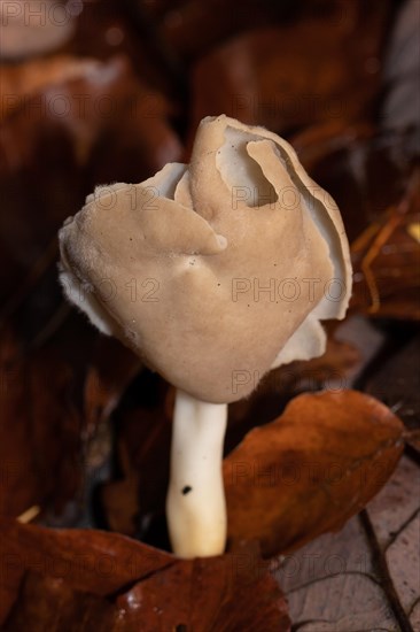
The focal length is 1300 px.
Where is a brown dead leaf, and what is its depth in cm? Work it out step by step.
Location: (309, 469)
Edges: (228, 529), (389, 411)
Apparent size = √((389 - 228)² + (529 - 411)²) = 200 px
True size ≈ 4.0 cm
Distance = focal length · true size / apparent size = 1300 · 4.0 / 200 = 26.0 cm
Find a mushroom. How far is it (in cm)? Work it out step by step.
Location: (211, 291)
Edges: (184, 556), (228, 118)
Apparent size = √((228 - 184)² + (556 - 118)²) = 440 px
True size ≈ 7.4 cm
Distance = focal length · true size / apparent size = 1300 · 7.4 / 440 = 21.9 cm
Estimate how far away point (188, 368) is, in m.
0.226
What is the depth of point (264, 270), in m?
0.216
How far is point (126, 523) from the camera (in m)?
0.281
